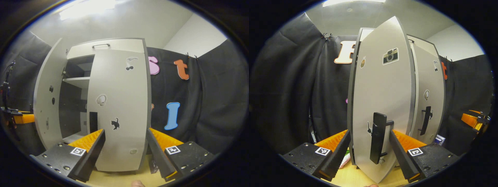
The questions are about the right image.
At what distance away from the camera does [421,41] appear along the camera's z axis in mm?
366

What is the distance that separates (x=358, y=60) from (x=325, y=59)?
0.497 m

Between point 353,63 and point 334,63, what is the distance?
1.329 feet

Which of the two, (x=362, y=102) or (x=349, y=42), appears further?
(x=349, y=42)

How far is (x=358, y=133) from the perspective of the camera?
9.68 inches

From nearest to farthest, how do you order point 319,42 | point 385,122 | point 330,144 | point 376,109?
point 330,144 < point 385,122 < point 376,109 < point 319,42

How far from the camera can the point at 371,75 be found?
0.211m

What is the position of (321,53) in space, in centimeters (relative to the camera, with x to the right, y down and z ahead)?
(-46.4, -41.3, 54.8)

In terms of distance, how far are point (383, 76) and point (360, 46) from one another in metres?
0.248

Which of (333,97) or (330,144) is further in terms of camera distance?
(333,97)

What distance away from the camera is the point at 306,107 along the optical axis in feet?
1.394

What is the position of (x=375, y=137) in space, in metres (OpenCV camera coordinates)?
(0.004, 0.091, 0.132)

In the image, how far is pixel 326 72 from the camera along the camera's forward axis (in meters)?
0.573

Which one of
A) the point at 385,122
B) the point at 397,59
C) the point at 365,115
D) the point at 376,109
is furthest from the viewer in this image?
the point at 365,115

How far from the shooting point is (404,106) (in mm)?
126

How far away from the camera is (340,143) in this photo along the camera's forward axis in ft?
0.268

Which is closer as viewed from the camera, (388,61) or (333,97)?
(388,61)

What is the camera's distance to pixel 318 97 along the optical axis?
1.743ft

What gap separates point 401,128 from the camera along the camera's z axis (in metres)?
0.123

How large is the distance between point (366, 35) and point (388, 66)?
1.130ft

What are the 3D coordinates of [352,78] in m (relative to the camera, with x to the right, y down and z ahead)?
(-0.076, -0.064, 0.296)

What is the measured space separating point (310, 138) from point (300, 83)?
513mm

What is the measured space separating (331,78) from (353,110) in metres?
0.449
